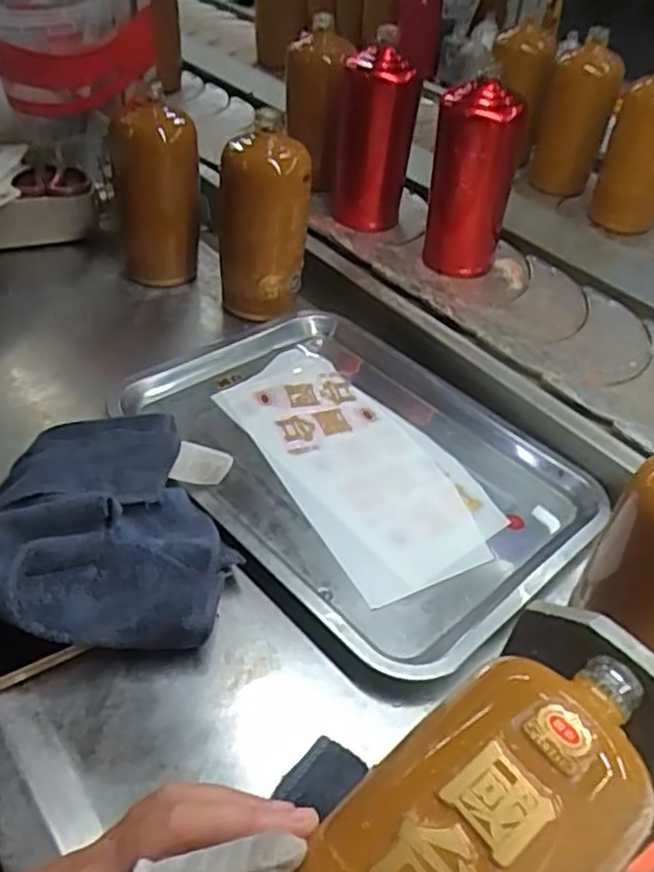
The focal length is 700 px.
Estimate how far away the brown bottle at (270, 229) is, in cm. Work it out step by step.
Endpoints: (269, 108), (258, 322)
Physical span ≈ 20.5 cm
Apparent span = √((269 - 258)² + (322 - 108)²) = 214 px
Distance = focal length · physical span / apparent span = 700 · 20.5 / 214 = 67.1 cm
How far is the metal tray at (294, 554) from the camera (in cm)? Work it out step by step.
Endpoints: (150, 371), (457, 669)
Physical span ≈ 34.5 cm
Apparent span = √((457 - 150)² + (669 - 371)²) = 428 px
Distance = focal length · physical span / apparent span = 700 · 34.5 / 428 = 56.4 cm
